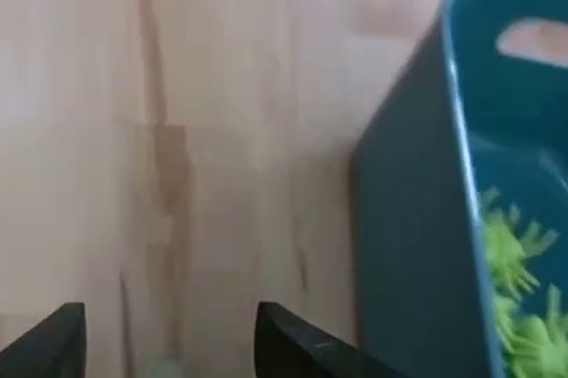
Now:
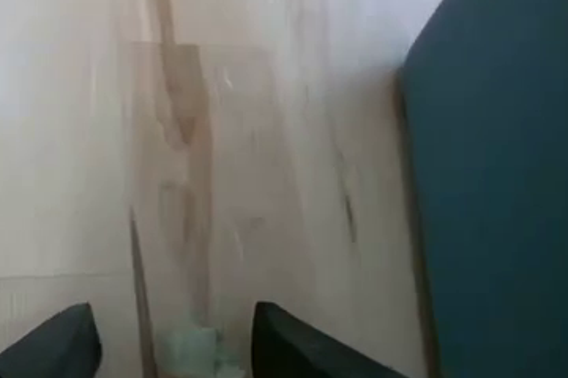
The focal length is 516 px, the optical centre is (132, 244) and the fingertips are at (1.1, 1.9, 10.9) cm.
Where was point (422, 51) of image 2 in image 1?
[368, 143]
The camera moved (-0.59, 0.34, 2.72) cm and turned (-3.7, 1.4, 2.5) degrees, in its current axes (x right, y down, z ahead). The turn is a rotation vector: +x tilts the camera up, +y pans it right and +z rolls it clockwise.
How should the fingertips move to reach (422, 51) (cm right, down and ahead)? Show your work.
Match in image 1: (368, 143)
Lens distortion: small
Without the rotation = (368, 143) rotated by (3.7, -1.4, -2.5) degrees = (351, 99)
Disparity in x = 351 − 422 = -71 px
Pixels from centre = 351 − 132 = 219 px
Depth = (focal length × move right − pixels from centre × move ahead) ÷ disparity = (516 × (-0.59) − 219 × 2.72) ÷ (-71) = (-304.44 − 595.68) ÷ (-71) = -900.12 ÷ (-71) = 12.7 cm
Right of the camera = (x − centre x) × depth ÷ focal length = (422 − 132) × 12.7 ÷ 516 = 7.1 cm
Down from the camera = (y − centre y) × depth ÷ focal length = (51 − 244) × 12.7 ÷ 516 = -4.8 cm
Offset = (right, down, depth) − fingertips = (7.1, -4.8, 12.7) − (1.1, 1.9, 10.9) = (6.0, -6.7, 1.8) cm
Between the fingers? no
